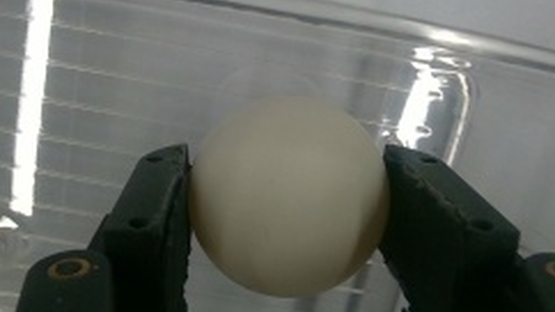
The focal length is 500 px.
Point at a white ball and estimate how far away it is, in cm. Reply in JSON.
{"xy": [287, 196], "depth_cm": 7.7}
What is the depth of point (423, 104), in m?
0.145
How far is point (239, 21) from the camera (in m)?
0.138
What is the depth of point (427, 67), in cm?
14.2
